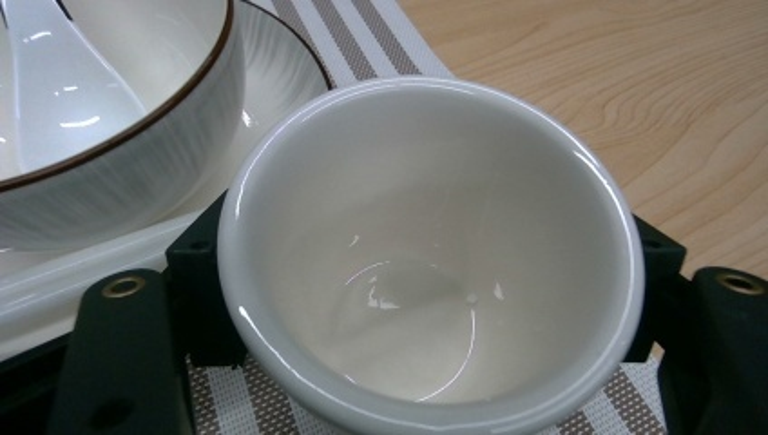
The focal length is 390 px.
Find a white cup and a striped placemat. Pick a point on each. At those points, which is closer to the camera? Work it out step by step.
White cup: pixel (430, 256), depth ~ 13.1 cm
Striped placemat: pixel (361, 33), depth ~ 22.5 cm
Comparison: 13.1 < 22.5
Answer: white cup
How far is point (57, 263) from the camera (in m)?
0.109
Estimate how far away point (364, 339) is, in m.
0.121
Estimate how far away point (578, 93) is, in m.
0.214
